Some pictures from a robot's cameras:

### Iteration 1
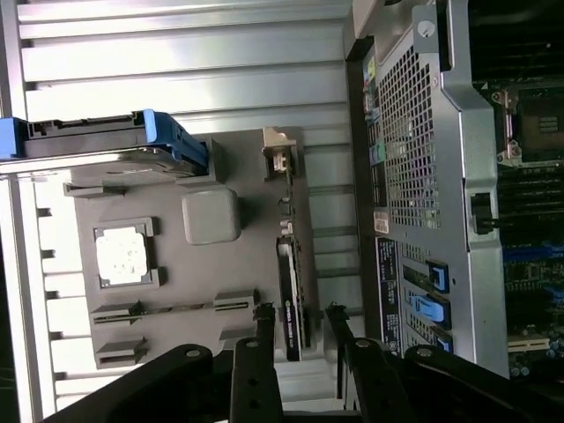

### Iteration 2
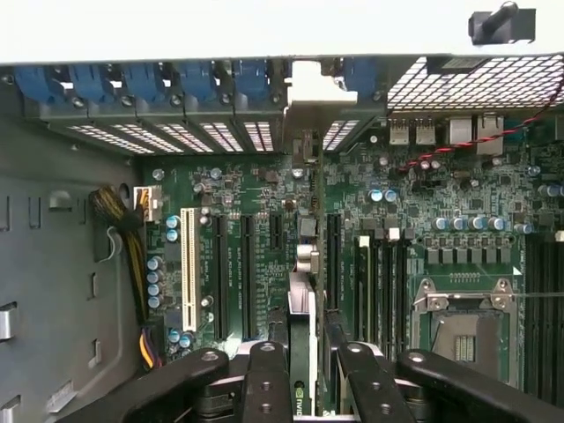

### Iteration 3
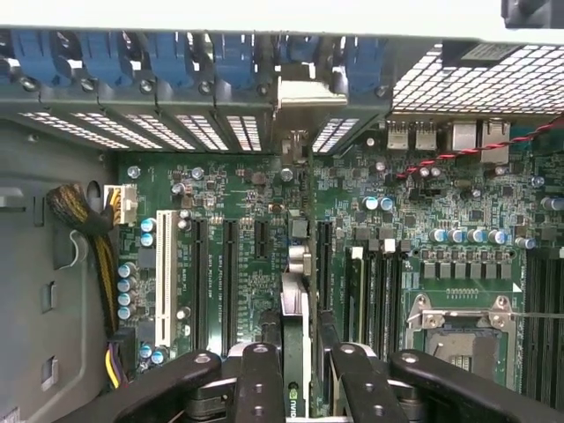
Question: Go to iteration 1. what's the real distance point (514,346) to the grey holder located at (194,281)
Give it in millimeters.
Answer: Approx. 296 millimeters

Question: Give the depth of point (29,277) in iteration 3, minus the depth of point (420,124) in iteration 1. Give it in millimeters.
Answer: -48 millimeters

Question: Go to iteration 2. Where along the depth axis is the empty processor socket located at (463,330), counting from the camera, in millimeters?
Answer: Approx. 248 millimeters

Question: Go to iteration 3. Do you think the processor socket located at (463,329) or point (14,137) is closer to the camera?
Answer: Point (14,137)

